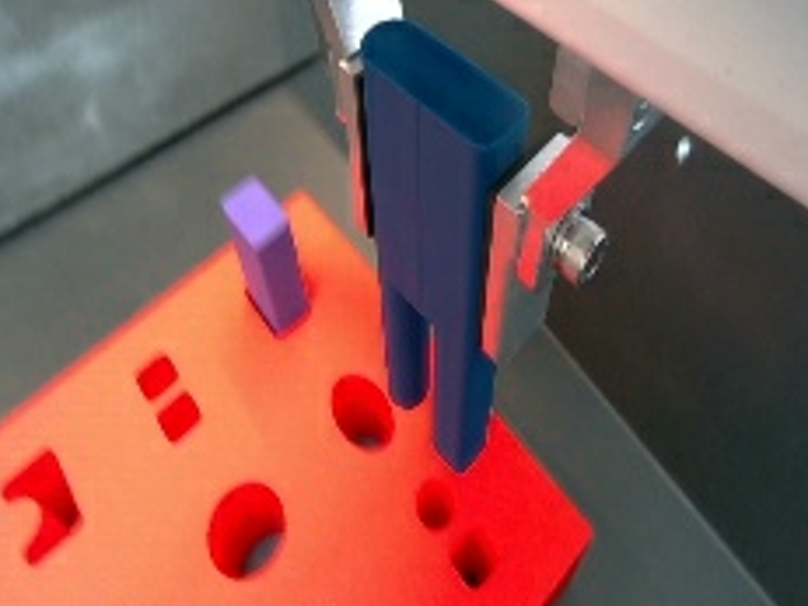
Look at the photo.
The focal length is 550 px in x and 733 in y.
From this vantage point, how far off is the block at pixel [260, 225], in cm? 26.2
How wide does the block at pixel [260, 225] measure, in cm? 2.6
